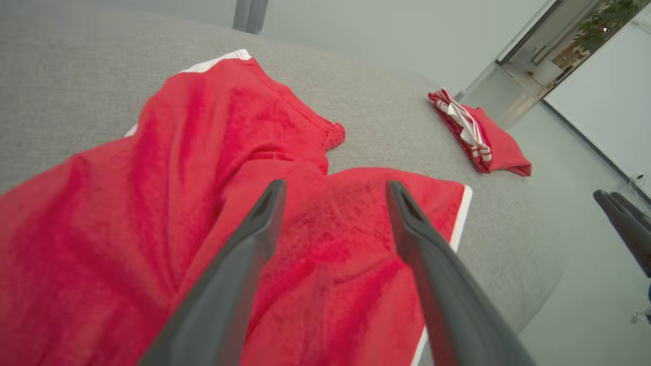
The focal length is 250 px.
[request] How far from the camera would you say point (x=444, y=137) is? I need it in centimeters.
[reply] 39.5 centimetres
[request] Let me know the depth of point (x=214, y=200). I need it in centimeters.
[reply] 14.8 centimetres
[request] Camera-to-point (x=49, y=238) range? I need it in centimeters.
[reply] 10.4 centimetres
